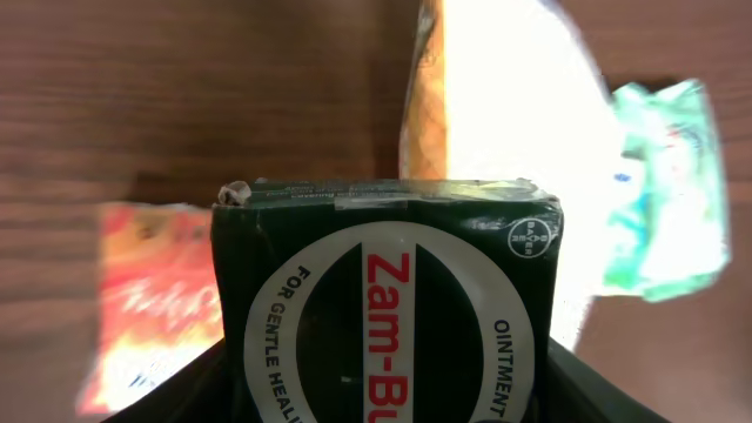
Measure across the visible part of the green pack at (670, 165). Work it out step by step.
Real size ≈ 12.9 cm
Opposite edges: (664, 299), (675, 82)
Apparent size = √((675 − 664)² + (299 − 82)²) = 217 px
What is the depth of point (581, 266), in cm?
16.7
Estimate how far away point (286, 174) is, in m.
0.177
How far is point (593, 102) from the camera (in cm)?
14.5
